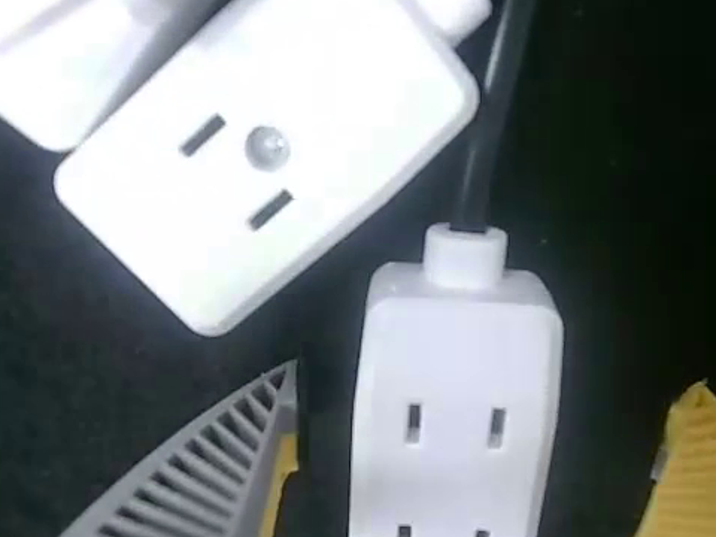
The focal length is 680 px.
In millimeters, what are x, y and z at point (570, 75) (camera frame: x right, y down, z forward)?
(30, -28, 97)

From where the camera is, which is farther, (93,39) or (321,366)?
(321,366)

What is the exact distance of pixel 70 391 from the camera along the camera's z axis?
120 mm

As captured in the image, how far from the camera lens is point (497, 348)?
0.089 m

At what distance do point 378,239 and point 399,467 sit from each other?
35 mm

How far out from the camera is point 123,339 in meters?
0.116

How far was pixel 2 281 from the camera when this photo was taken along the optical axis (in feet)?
0.372

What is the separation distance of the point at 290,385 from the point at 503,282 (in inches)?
1.61

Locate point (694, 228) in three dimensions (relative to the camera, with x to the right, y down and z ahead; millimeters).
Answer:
(51, -6, 102)

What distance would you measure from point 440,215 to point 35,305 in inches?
2.70

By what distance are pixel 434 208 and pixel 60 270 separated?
0.061 m

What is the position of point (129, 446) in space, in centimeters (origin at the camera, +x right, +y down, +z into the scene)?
(-4.1, 3.2, 12.3)

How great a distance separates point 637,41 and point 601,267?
3.3 cm

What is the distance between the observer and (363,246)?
0.107 m

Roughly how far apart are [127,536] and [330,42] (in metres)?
0.064

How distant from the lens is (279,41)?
0.079 meters

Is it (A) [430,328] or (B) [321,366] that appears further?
(B) [321,366]

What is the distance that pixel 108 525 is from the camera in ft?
0.279

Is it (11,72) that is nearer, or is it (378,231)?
(11,72)

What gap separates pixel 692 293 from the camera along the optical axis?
106 millimetres

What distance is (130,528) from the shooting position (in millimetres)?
85
